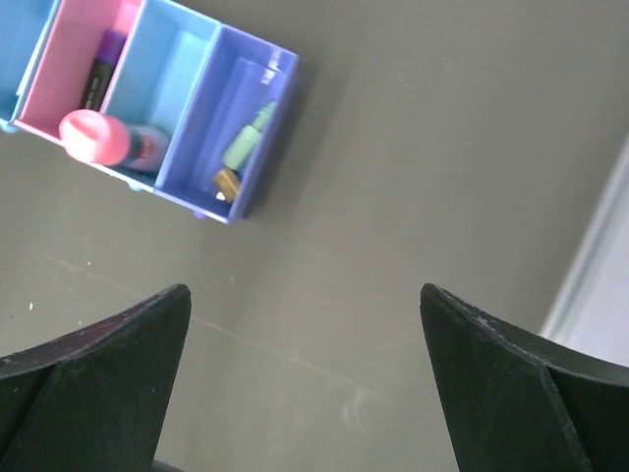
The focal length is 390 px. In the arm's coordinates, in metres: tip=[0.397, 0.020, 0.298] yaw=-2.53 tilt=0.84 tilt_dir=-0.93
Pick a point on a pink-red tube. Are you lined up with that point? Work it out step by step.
Pink-red tube: at (94, 137)
Going straight down, the gripper lands at: (315, 249)
Offset right in the picture ≈ -0.173 m
Offset up in the picture ≈ 0.093 m
Picture right, in the arm's axes = (cos(yaw), sin(yaw)) = (cos(-2.53), sin(-2.53)) = (-0.819, -0.574)
Picture up, in the arm's axes = (-sin(yaw), cos(yaw)) = (0.574, -0.819)
Move = offset right · picture right + offset up · picture up = -0.173 · (-0.819, -0.574) + 0.093 · (0.574, -0.819) = (0.195, 0.023) m
Goal = tip + move = (0.397, 0.020) + (0.195, 0.023) = (0.592, 0.043) m
Length of the move = √(0.195² + 0.023²) = 0.196 m
Lined up (within 0.02 m)? 0.196 ≥ 0.02, so no
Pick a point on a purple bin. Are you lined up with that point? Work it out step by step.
Purple bin: at (265, 133)
Going straight down, the gripper lands at: (315, 249)
Offset right in the picture ≈ -0.047 m
Offset up in the picture ≈ 0.111 m
Picture right, in the arm's axes = (cos(yaw), sin(yaw)) = (cos(-2.53), sin(-2.53)) = (-0.819, -0.574)
Picture up, in the arm's axes = (-sin(yaw), cos(yaw)) = (0.574, -0.819)
Move = offset right · picture right + offset up · picture up = -0.047 · (-0.819, -0.574) + 0.111 · (0.574, -0.819) = (0.102, -0.064) m
Goal = tip + move = (0.397, 0.020) + (0.102, -0.064) = (0.499, -0.044) m
Length of the move = √(0.102² + (-0.064)²) = 0.120 m
Lined up (within 0.02 m)? 0.120 ≥ 0.02, so no
